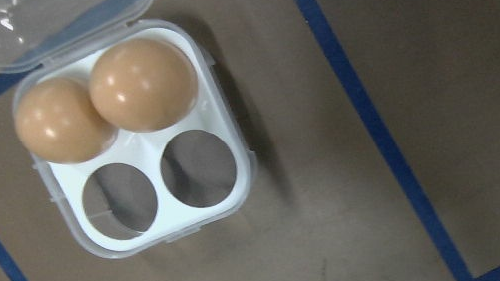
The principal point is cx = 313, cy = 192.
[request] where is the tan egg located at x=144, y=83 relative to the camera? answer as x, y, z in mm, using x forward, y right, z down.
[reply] (204, -75, -48)
